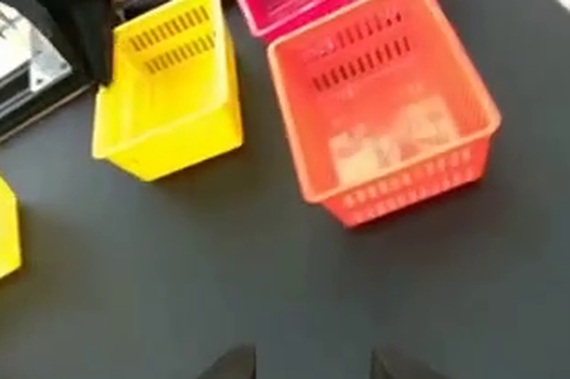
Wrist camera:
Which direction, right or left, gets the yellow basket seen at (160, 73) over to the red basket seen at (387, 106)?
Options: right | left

right

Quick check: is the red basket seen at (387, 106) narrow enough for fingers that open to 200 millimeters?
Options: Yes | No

Yes

